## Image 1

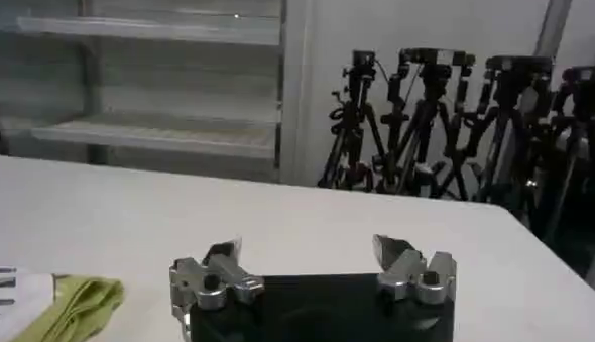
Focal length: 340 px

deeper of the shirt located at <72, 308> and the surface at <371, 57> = surface at <371, 57>
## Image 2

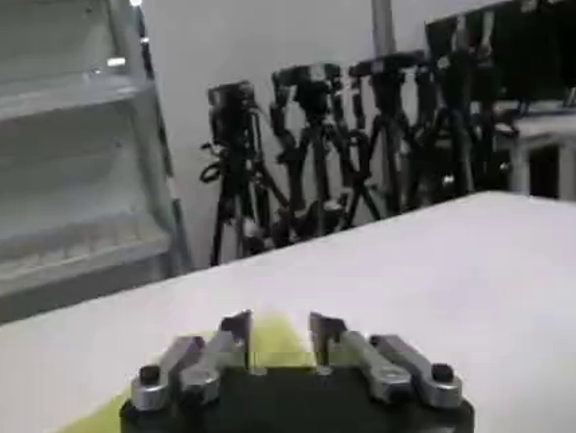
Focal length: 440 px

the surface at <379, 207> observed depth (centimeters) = 168.1
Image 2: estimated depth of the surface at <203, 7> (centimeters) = 152.7
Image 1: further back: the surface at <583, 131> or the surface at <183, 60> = surface at <183, 60>
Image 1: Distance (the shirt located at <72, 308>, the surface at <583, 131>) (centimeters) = 146.2
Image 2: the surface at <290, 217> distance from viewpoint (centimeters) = 128.3
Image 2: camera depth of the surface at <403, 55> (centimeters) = 134.1
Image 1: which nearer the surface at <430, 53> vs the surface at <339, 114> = surface at <430, 53>
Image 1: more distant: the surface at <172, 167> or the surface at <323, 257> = surface at <172, 167>
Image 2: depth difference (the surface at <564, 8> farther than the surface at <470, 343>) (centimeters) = 124.8
